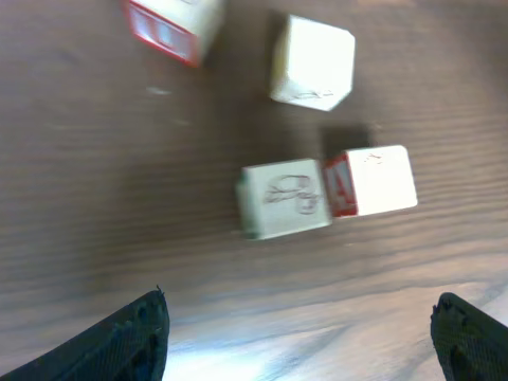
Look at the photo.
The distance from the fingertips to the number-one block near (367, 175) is 7.9 cm.
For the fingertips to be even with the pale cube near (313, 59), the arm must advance 9.4 cm.
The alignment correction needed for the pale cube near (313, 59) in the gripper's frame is 0.7 cm to the right and 5.7 cm up.
